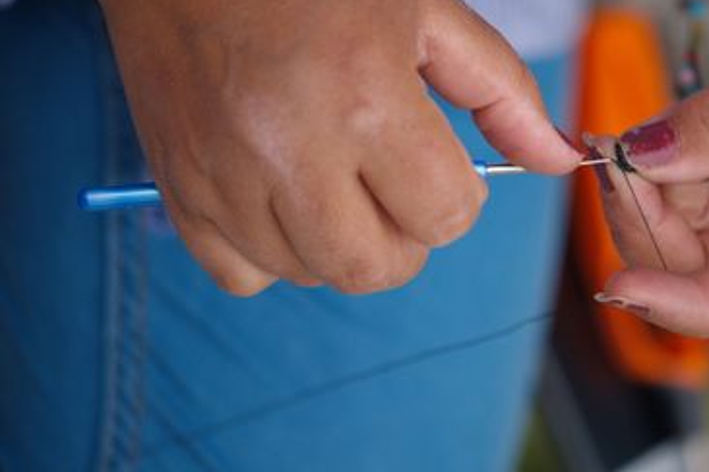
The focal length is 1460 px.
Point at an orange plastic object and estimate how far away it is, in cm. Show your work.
Position in the image: (615, 109)
Edges: (607, 8), (646, 380)
Apparent size = √((646 - 607)² + (380 - 8)²) = 374 px
True size ≈ 13.4 cm
Depth = focal length · true size / apparent size = 1460 · 13.4 / 374 = 52.3 cm
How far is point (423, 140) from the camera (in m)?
0.23
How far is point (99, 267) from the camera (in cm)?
31.9
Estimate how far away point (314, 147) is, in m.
0.23
